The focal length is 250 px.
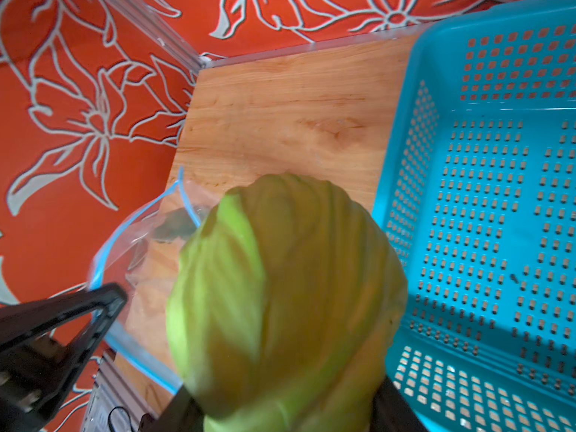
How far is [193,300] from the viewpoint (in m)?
0.070

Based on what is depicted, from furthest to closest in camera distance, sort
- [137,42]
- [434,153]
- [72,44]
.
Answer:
[137,42], [72,44], [434,153]

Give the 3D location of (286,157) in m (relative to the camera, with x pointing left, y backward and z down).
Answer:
(0.003, -0.455, -0.100)

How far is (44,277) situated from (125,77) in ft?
1.425

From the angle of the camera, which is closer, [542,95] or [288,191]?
[288,191]

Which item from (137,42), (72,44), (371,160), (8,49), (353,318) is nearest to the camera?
(353,318)

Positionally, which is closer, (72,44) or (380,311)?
(380,311)

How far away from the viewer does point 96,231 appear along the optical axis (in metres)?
0.573

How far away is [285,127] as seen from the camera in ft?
1.539

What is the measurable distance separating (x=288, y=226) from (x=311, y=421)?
48 millimetres

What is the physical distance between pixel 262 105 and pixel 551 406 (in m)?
0.551

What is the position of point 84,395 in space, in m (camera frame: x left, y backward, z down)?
(0.495, -0.617, 0.410)

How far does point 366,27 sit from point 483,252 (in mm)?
379

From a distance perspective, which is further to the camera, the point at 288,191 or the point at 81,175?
the point at 81,175

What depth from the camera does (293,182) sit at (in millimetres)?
89

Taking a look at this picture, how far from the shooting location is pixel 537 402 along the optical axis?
0.238m

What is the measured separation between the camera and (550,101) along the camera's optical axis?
272mm

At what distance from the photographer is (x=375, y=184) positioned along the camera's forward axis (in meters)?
0.364

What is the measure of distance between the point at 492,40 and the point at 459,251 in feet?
0.682

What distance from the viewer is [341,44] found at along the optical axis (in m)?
0.452

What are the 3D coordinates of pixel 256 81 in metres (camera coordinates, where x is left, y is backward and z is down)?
(0.068, -0.534, -0.270)

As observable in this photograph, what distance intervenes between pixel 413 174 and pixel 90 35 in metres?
0.652

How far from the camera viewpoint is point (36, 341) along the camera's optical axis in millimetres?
167
